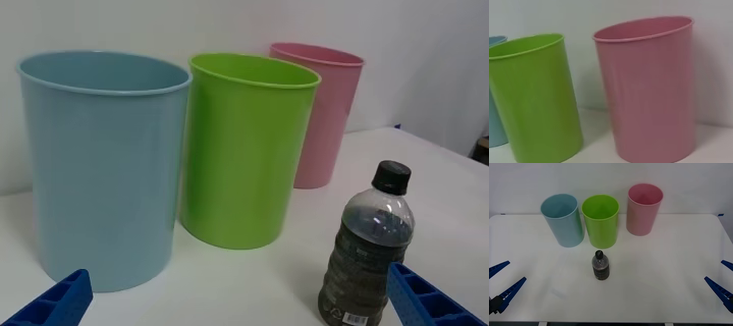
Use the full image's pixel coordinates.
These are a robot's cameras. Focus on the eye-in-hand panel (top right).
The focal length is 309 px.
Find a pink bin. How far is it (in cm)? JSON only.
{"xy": [648, 89], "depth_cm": 47.5}
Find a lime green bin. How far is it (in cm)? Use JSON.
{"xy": [531, 98], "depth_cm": 53.9}
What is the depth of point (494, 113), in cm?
68.0
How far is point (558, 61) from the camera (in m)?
0.541
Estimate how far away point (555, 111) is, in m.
0.563
